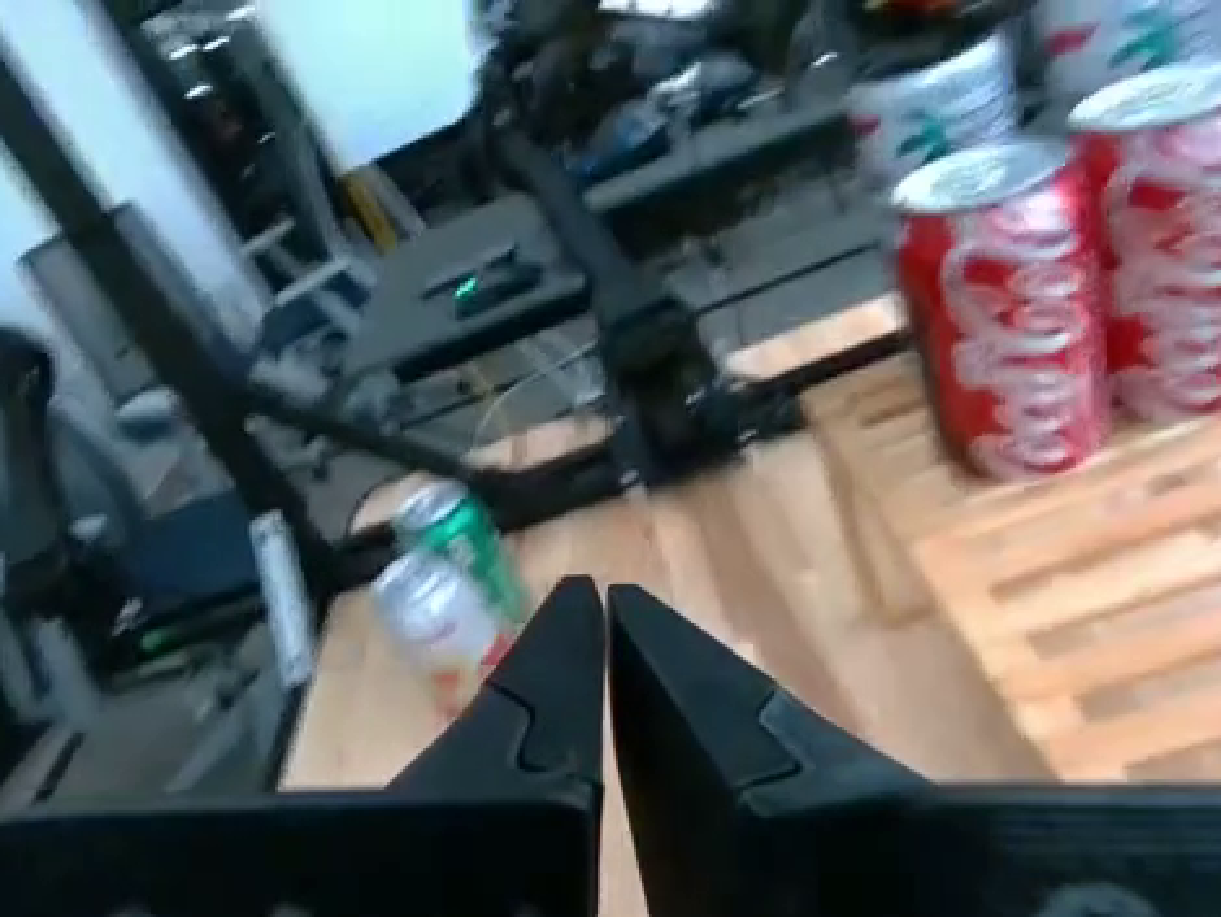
Do you think the red can at (1001, 250) or the green can at (440, 520) is closer to the camera? Reply in plain English.
Answer: The red can is closer to the camera.
What's the span of the red can at (1001, 250) along its longest direction? Roughly is fine. Reply in plain English.
Answer: 127 mm.
